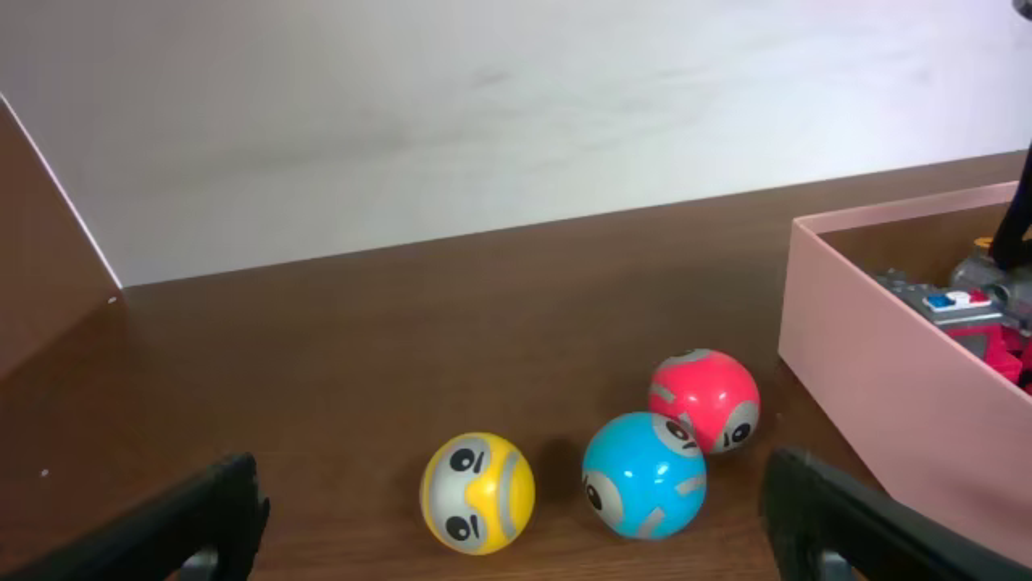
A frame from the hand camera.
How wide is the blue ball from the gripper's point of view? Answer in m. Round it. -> 0.06 metres
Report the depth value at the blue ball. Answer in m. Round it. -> 0.23 metres
